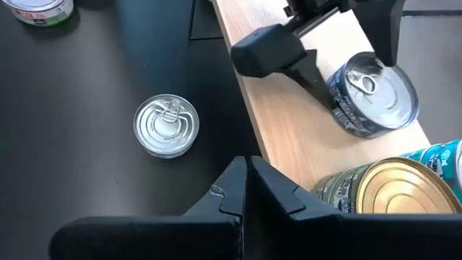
> Nudge the silver-lidded can at (x=166, y=121) a little leftward in the picture: are the silver lid at (x=382, y=94) and the silver-lidded can at (x=166, y=121) then further apart or closer together?
further apart
> If the arm was aimed at the silver lid at (x=382, y=94) but stopped at the silver-lidded can at (x=166, y=121), on which side of its target did it miss, left or right?
left
